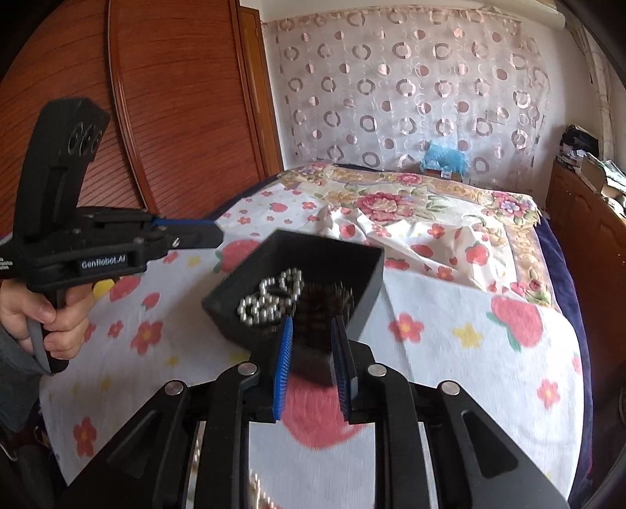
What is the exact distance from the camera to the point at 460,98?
119.3 cm

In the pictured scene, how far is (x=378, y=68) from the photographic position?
1.327 meters

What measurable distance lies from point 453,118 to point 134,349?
2.072 m

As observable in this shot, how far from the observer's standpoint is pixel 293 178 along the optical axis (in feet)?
4.031

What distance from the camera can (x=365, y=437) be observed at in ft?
0.464

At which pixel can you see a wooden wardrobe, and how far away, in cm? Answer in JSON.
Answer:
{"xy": [176, 98], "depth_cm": 69.6}

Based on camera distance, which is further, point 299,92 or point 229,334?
point 299,92

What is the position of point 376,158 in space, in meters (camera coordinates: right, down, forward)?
(0.541, -0.884, 1.834)

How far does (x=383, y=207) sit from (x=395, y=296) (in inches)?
31.80

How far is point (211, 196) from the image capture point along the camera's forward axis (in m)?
1.041

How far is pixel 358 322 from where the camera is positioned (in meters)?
0.185

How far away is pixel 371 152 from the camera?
182.8 cm

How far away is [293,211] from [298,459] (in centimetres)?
92.8

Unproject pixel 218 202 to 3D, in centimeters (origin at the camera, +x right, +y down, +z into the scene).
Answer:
(-45.4, -30.0, 108.4)

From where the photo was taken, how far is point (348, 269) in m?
0.244

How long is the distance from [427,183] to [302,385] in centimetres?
120.3

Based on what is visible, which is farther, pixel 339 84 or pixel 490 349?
pixel 339 84

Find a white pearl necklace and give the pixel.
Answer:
(270, 294)

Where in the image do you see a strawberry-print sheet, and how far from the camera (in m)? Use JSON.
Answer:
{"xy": [470, 325], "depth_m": 0.198}

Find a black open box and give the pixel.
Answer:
(368, 270)
